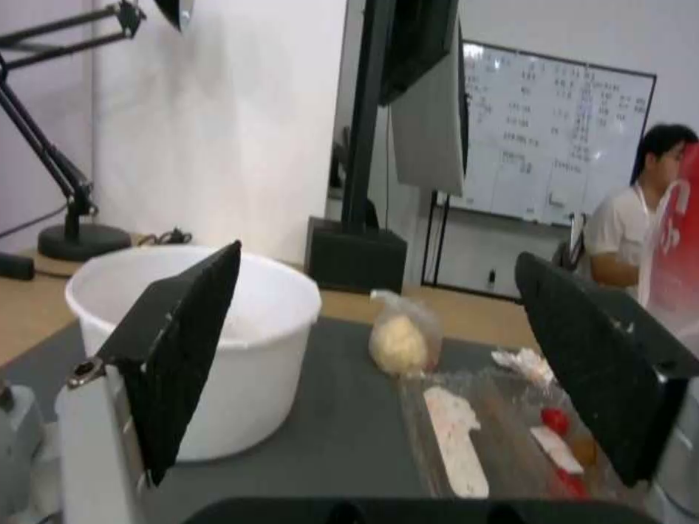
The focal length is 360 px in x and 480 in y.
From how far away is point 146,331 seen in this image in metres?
0.083

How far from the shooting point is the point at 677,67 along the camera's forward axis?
9.677 ft

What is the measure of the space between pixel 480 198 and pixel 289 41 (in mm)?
2602

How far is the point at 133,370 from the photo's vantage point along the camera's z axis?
0.076 m

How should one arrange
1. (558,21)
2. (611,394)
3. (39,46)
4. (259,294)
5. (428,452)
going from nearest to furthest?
(611,394) < (428,452) < (259,294) < (39,46) < (558,21)

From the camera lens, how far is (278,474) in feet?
0.987

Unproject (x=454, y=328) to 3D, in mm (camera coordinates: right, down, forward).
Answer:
(200, 95, 684)

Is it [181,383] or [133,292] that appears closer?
[181,383]

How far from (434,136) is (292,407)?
171.5cm

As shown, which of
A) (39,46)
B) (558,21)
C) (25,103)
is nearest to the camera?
(39,46)

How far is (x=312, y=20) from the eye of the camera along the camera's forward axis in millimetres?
803

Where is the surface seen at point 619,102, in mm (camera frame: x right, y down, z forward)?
(2228, -986, 2957)

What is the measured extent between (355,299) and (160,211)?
0.509 m

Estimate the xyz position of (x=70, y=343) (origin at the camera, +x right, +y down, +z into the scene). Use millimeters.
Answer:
(-316, 69, 403)

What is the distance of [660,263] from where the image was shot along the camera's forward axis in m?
0.436

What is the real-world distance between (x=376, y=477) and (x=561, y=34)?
347.8 centimetres

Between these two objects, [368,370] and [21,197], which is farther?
[21,197]

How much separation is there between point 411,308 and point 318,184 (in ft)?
1.427

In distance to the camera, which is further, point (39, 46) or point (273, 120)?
point (273, 120)

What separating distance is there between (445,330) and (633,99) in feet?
10.936

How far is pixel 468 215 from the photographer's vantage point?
3.297 meters

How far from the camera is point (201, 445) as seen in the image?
288 millimetres

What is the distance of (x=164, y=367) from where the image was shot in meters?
0.083
